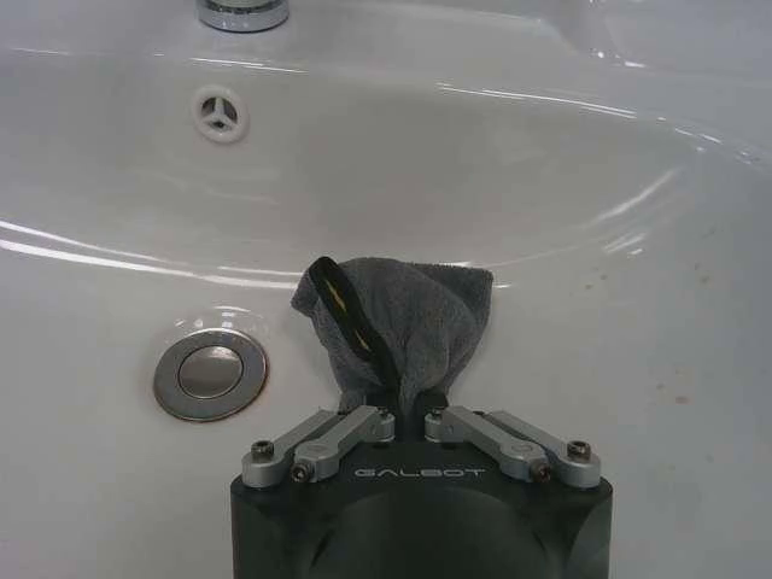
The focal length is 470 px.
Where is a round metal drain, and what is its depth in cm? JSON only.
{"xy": [209, 374], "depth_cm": 25.7}
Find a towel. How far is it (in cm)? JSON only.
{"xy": [404, 321], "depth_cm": 19.6}
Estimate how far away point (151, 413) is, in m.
0.242
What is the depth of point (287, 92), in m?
0.233
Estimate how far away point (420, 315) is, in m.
0.198
